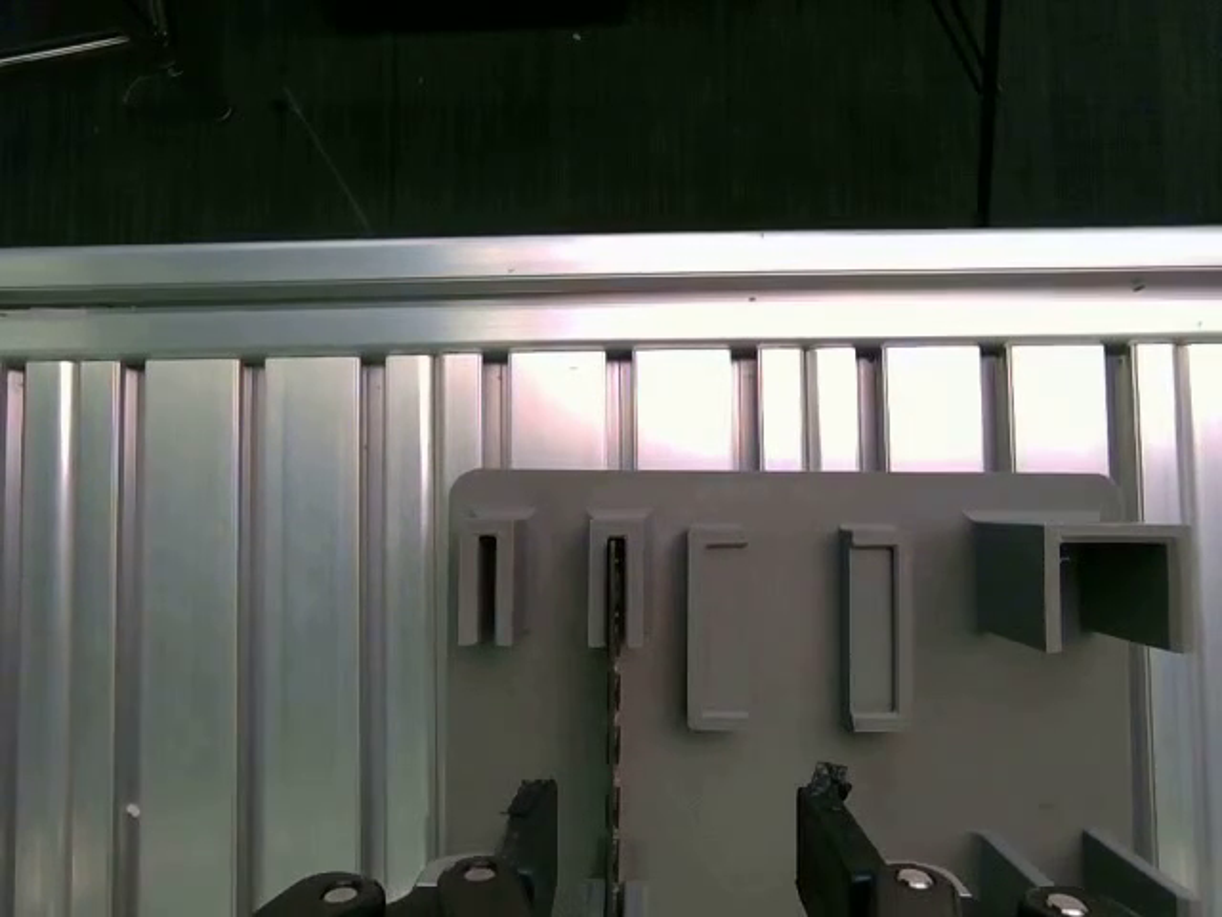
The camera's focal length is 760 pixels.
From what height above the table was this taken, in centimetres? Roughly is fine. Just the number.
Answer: 24
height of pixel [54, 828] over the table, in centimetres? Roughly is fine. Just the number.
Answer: 0
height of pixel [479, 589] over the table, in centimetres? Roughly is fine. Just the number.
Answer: 3
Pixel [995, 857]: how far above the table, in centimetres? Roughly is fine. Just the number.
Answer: 2
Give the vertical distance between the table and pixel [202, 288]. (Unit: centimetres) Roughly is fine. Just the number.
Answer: 0
